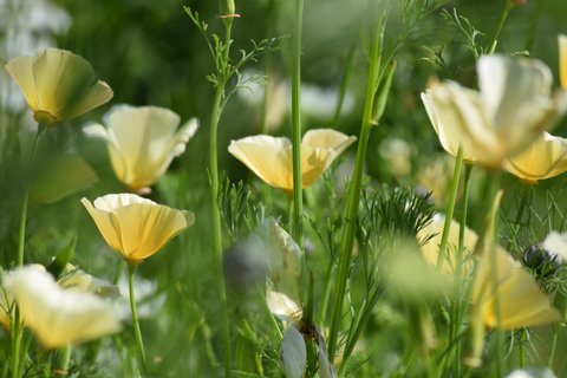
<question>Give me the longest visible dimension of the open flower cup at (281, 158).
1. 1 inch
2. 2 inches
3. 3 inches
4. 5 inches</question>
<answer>2. 2 inches</answer>
